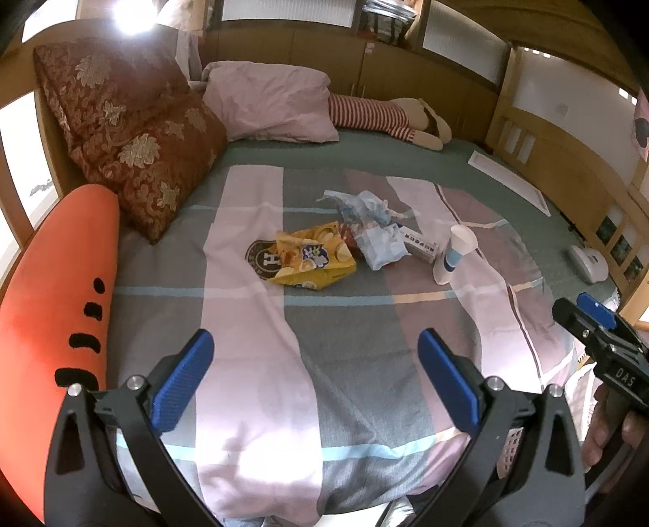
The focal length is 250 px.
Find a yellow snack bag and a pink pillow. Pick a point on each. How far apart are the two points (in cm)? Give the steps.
Yellow snack bag: at (314, 257), depth ~ 32.5 cm
Pink pillow: at (260, 101), depth ~ 68.8 cm
Offset across the image ~ 55.4 cm
Depth offset = 68.8 - 32.5 = 36.3 cm
Straight-line distance = sqrt(offset across the image**2 + depth offset**2) = sqrt(55.4**2 + 36.3**2) = 66.2 cm
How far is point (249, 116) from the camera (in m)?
0.675
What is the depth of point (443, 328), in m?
0.316
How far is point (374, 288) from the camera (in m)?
0.357
